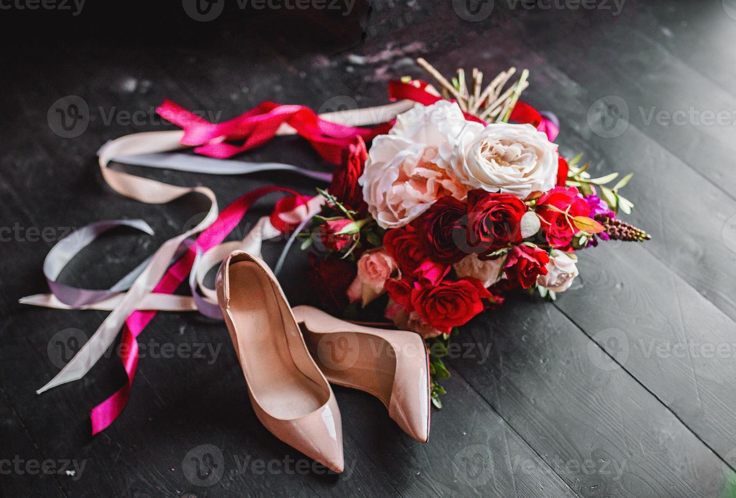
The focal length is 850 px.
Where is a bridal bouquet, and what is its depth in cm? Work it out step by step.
Pixel: (454, 218)
Edge pixels: (310, 262), (628, 177)
Apparent size = sqrt((628 - 310)**2 + (262 - 177)**2) = 329 px
True size ~ 30.5 cm
Depth = focal length * true size / apparent size = 850 * 30.5 / 329 = 78.8 cm
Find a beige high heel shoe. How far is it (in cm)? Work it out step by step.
Pixel: (278, 361)
Edge pixels: (229, 255), (336, 471)
Apparent size = sqrt((336 - 229)**2 + (471 - 255)**2) = 241 px
True size ~ 23.6 cm
Depth = focal length * true size / apparent size = 850 * 23.6 / 241 = 83.2 cm
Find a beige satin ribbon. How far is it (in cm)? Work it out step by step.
Pixel: (170, 245)
Edge pixels: (38, 392), (406, 100)
Apparent size = sqrt((406 - 38)**2 + (392 - 100)**2) = 470 px
True size ~ 51.9 cm
Depth = focal length * true size / apparent size = 850 * 51.9 / 470 = 93.9 cm
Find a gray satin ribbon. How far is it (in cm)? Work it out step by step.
Pixel: (214, 165)
Edge pixels: (114, 157), (330, 174)
Apparent size = sqrt((330 - 114)**2 + (174 - 157)**2) = 217 px
True size ~ 25.9 cm
Depth = focal length * true size / apparent size = 850 * 25.9 / 217 = 101.5 cm
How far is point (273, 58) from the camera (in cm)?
111.3
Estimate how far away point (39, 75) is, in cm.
107.8
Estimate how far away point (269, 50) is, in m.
1.122
